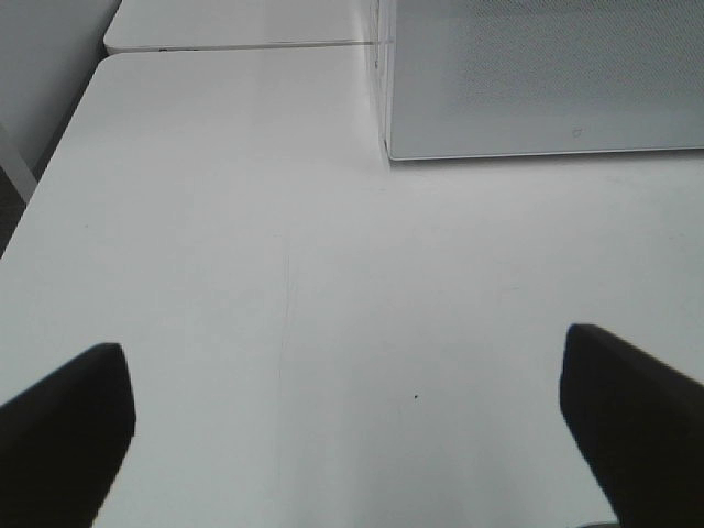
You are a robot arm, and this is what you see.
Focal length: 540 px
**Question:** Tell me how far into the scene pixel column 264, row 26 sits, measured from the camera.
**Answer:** ~30.1 inches

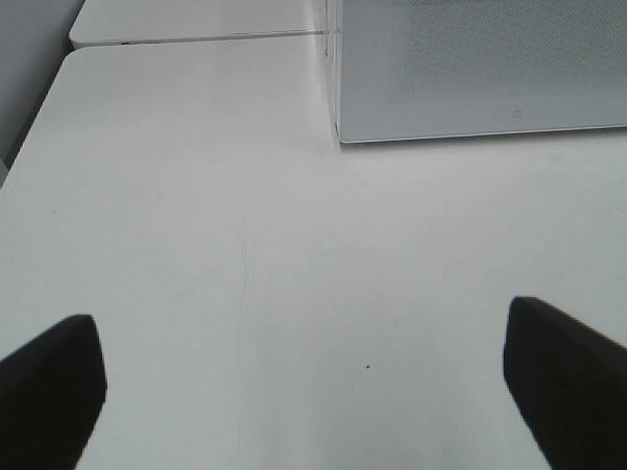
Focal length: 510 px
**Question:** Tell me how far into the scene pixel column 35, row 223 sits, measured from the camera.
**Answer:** ~19.5 inches

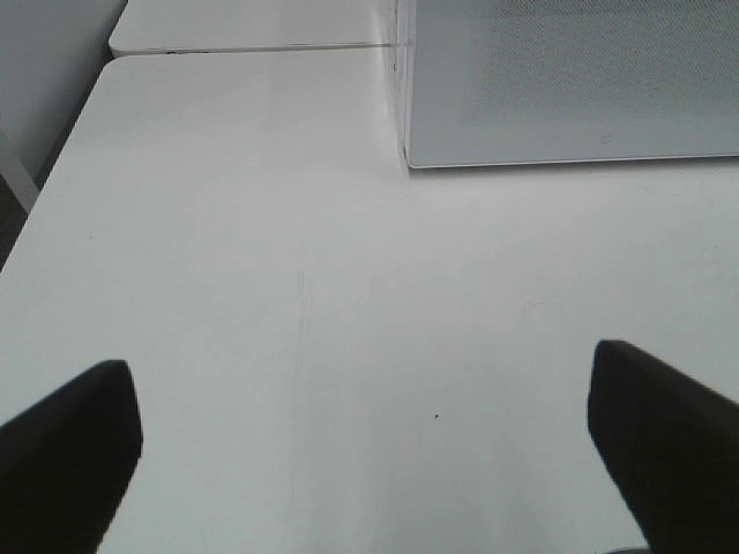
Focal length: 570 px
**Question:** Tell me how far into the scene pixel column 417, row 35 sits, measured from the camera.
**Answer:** ~17.4 inches

